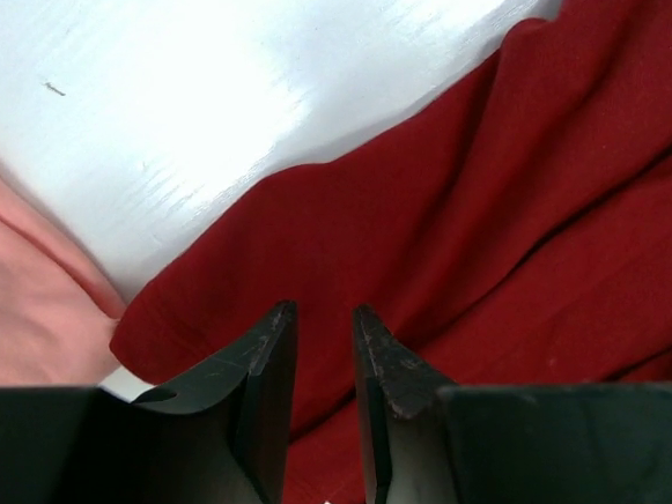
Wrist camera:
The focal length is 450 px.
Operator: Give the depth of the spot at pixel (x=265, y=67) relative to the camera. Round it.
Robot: Depth: 0.15 m.
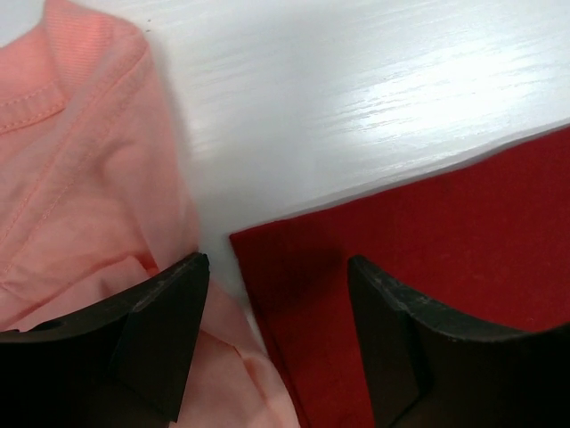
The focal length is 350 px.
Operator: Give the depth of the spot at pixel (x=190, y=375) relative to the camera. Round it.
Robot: Depth: 0.13 m.
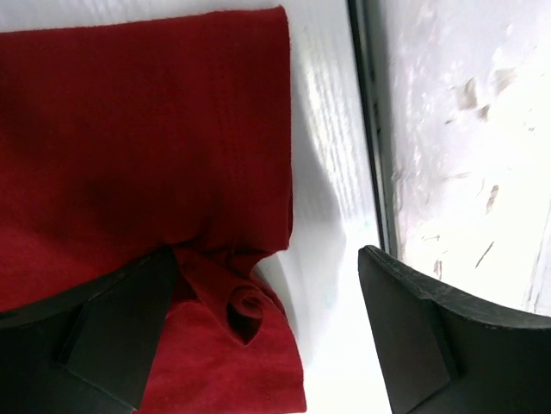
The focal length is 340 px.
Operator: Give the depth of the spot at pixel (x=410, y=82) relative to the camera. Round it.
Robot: Depth: 0.13 m.
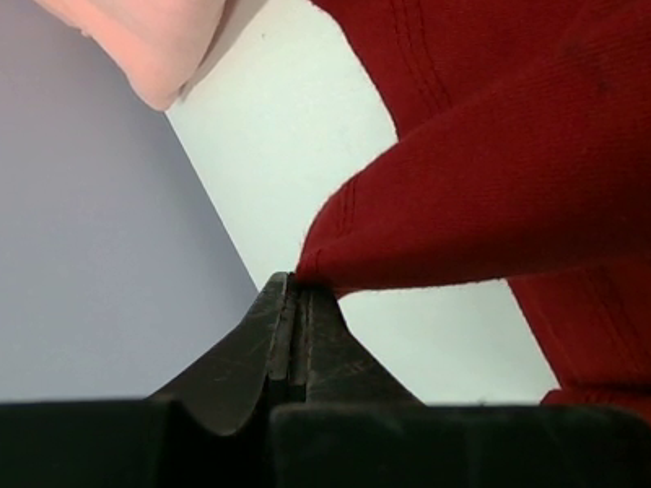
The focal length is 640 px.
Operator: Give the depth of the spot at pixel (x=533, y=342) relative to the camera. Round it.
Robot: Depth: 0.18 m.
